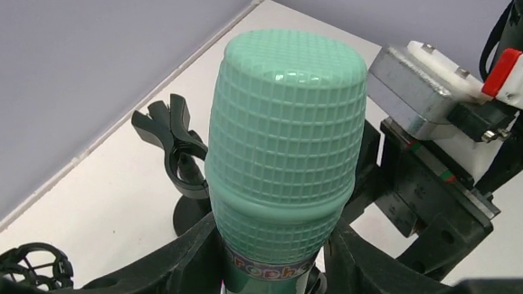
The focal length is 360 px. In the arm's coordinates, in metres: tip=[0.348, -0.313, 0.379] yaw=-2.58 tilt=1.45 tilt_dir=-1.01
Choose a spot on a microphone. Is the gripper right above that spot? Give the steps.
Microphone: pixel (287, 115)
Spot straight below the gripper: (275, 218)
Offset right in the picture ~ 0.005 m
Offset up in the picture ~ -0.011 m, ignoring height (the point only appears above the landing spot because of the viewpoint)
Picture right, in the arm's axes = (cos(yaw), sin(yaw)) = (cos(-2.58), sin(-2.58)) = (-0.846, -0.533)
Picture up, in the arm's axes = (-sin(yaw), cos(yaw)) = (0.533, -0.846)
Move = offset right * picture right + offset up * picture up = 0.005 * (-0.846, -0.533) + (-0.011) * (0.533, -0.846) = (-0.010, 0.007) m
Goal = tip + move = (0.348, -0.313) + (-0.010, 0.007) = (0.338, -0.306) m
Distance to move = sqrt((-0.010)**2 + 0.007**2) = 0.012 m
Lined up (within 0.02 m)? 0.012 < 0.02, so yes
